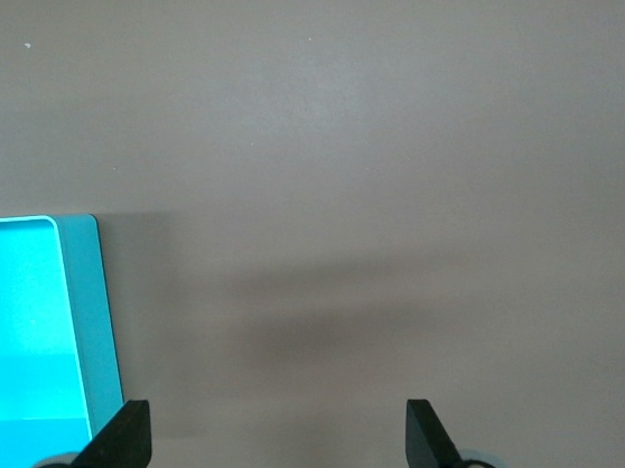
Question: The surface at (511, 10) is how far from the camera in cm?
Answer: 52.0 centimeters

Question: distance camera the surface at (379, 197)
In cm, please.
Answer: 56.2 centimeters

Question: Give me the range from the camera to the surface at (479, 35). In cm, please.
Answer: 52.5 centimeters

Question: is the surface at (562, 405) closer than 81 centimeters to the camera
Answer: yes

